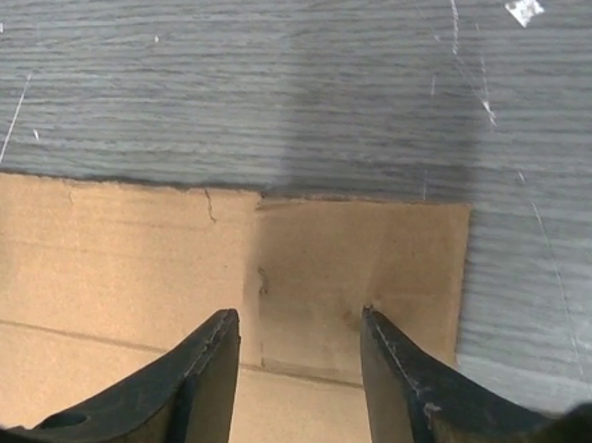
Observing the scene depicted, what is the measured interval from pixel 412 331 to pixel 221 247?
64 millimetres

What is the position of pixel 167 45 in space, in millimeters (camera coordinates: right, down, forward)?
(-37, -51, 156)

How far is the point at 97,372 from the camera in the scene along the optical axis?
19.3cm

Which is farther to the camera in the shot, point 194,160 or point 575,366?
point 194,160

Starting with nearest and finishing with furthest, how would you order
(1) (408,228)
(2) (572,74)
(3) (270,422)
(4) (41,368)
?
(2) (572,74), (1) (408,228), (3) (270,422), (4) (41,368)

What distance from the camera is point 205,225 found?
0.164 metres

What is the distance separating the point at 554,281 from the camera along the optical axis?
0.443 ft

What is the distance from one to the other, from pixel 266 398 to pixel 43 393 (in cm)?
9.8

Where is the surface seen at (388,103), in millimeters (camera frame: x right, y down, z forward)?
(25, -31, 139)

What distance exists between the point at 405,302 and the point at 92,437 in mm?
105

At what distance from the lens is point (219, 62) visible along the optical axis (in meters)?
0.152

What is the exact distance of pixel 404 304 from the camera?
0.149 metres

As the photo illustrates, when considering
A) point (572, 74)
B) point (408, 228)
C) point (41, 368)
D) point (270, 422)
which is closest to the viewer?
point (572, 74)

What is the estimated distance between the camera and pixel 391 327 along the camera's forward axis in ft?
0.410

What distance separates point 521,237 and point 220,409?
0.088m

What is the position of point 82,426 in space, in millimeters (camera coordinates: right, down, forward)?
(-29, 28, 68)

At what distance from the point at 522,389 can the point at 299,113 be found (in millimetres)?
100

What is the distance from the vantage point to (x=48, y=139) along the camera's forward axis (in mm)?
177

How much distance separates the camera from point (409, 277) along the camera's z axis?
147mm

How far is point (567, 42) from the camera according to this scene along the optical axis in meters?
0.123

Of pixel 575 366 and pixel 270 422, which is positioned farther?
pixel 270 422

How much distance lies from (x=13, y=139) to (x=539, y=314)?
0.177m

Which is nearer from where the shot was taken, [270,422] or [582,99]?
[582,99]
